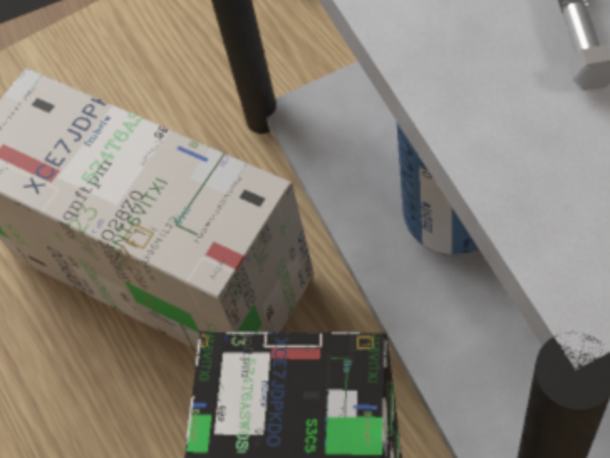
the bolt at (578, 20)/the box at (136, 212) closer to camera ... bolt
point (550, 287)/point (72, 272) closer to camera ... point (550, 287)
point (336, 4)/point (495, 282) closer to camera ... point (336, 4)
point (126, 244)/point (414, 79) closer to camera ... point (414, 79)
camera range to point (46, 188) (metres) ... 0.494
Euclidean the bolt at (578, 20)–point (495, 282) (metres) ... 0.254
